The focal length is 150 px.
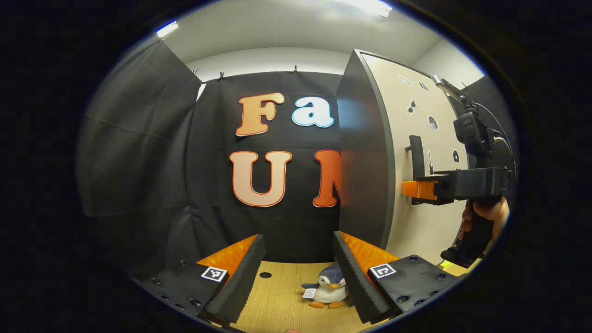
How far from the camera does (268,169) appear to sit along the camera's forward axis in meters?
0.74

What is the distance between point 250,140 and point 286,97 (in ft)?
1.25

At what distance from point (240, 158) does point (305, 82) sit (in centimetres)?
72.4

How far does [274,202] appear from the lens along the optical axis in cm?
71.7

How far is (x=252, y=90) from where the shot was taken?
818 millimetres

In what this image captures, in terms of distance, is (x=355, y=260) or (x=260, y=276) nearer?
(x=355, y=260)

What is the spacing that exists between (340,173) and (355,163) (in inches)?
10.49

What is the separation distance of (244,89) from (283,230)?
1002 mm

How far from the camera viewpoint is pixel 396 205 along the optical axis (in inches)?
9.22

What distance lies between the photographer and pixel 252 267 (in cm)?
9.1

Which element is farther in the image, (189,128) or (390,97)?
(189,128)

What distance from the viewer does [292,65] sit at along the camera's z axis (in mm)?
878

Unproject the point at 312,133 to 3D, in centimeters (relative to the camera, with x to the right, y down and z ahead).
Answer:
(9.7, -21.3, 77.3)

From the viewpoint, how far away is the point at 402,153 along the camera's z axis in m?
0.24

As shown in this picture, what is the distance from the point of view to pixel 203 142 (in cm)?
73.1

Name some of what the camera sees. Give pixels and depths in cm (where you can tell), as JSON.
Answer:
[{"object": "small penguin plush", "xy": [329, 289]}, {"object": "wooden table", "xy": [277, 300]}, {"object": "door", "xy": [407, 222], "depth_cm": 22.6}, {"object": "handle", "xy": [416, 150], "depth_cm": 19.8}]

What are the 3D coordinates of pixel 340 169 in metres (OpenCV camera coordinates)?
(0.223, 0.005, 0.703)
